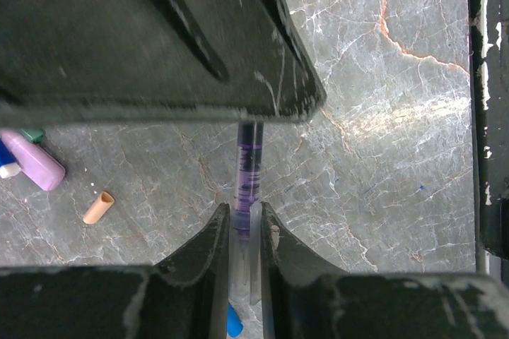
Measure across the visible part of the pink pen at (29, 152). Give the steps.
True size: about 2.0 cm
Endpoints: (19, 165), (36, 145)
Size in pixels = sqrt((36 - 19)^2 + (165 - 145)^2) = 26 px
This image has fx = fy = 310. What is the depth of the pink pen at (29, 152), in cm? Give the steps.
Depth = focal length * true size / size in pixels = 310 * 2.0 / 26 = 23.8 cm
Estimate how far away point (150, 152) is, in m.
0.241
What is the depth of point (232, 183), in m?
0.239
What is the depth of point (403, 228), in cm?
23.1
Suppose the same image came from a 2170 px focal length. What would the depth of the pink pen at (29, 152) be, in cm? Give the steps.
Depth = focal length * true size / size in pixels = 2170 * 2.0 / 26 = 166.9 cm
